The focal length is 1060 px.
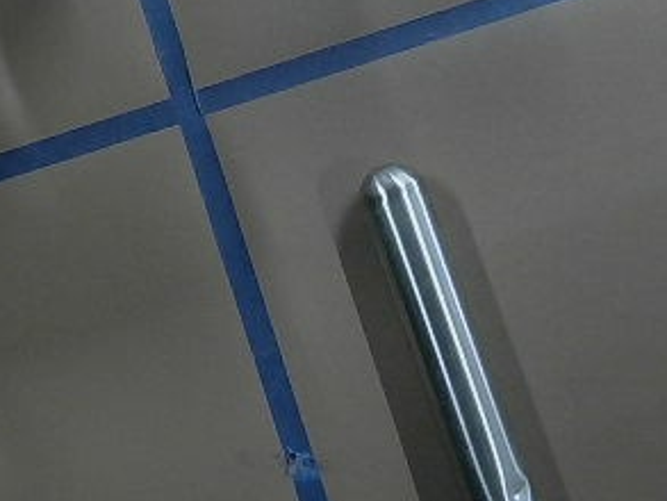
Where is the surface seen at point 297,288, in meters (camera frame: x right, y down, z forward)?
(-0.013, 0.013, 0.383)

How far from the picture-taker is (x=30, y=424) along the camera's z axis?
38.3 cm

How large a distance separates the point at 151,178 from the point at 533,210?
0.14m

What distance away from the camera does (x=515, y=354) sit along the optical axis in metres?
0.39

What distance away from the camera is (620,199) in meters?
0.38

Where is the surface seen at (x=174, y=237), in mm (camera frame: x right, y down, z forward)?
(-57, -5, 381)

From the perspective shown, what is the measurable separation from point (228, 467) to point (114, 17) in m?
0.17

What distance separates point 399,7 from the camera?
37.9 centimetres

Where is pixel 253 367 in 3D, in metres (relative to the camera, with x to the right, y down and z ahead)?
(-0.029, 0.042, 0.384)

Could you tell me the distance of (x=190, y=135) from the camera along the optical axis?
14.95 inches

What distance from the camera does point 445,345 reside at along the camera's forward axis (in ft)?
1.20

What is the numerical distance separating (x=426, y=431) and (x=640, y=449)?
0.251ft

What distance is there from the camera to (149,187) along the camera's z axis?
38.0cm

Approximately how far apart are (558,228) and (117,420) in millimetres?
172

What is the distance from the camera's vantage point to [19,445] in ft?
1.26

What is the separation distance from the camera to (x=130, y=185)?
38.0 cm
